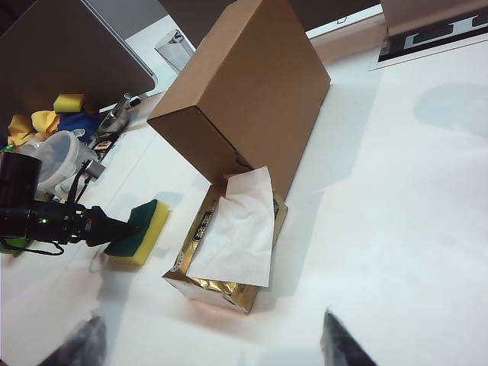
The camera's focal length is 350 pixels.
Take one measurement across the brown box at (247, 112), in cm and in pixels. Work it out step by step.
True span ~ 24.4 cm
Edges: (204, 175), (304, 33)
Span in the image = sqrt((304 - 204)**2 + (175 - 33)**2) = 174 px
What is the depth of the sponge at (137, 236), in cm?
52.7
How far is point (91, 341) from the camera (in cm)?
8.4
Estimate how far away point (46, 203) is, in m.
0.49
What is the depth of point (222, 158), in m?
0.40
